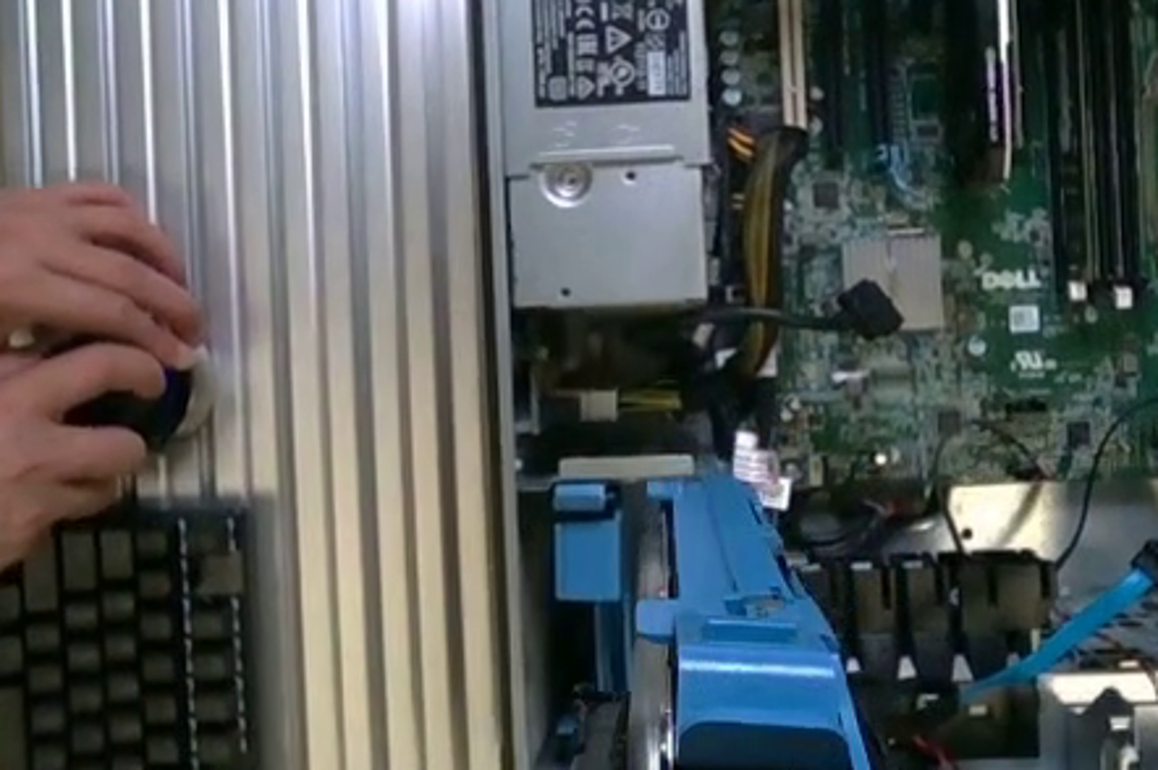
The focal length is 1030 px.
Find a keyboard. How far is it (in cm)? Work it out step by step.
Pixel: (124, 703)
Opposite edges: (22, 735), (248, 726)
Apparent span = √((248 - 22)² + (735 - 726)²) = 226 px
True span ≈ 10.6 cm
Depth = focal length × true span / apparent span = 1030 × 10.6 / 226 = 48.3 cm
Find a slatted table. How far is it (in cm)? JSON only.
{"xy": [323, 103], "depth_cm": 51.3}
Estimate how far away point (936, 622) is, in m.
0.401
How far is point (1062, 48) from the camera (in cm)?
45.5
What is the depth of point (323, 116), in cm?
51.3
